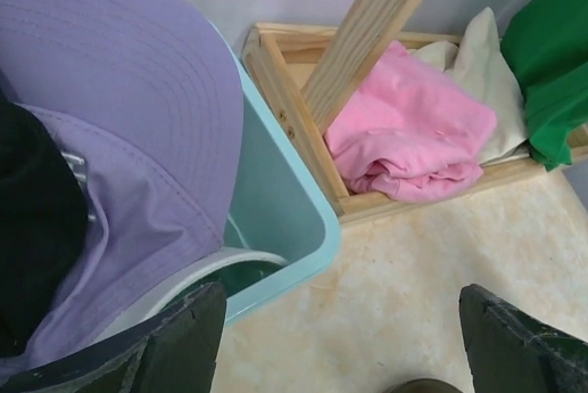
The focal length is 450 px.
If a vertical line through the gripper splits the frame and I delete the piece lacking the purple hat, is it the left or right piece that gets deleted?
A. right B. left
A
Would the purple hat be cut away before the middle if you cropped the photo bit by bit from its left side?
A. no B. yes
B
